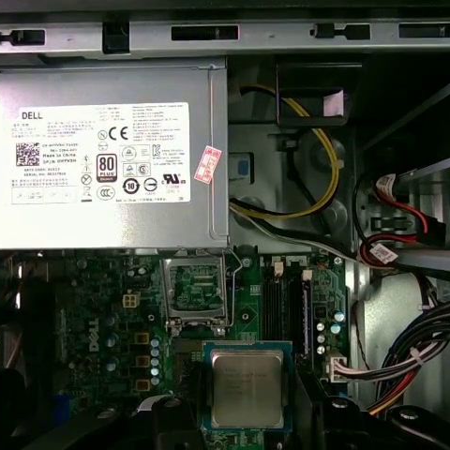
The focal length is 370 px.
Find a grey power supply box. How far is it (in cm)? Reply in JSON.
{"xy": [77, 150], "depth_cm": 15.7}
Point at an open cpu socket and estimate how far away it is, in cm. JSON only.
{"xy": [197, 292], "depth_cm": 29.6}
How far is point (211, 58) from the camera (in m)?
0.157
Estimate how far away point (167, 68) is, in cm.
15.7
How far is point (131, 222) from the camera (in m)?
0.156
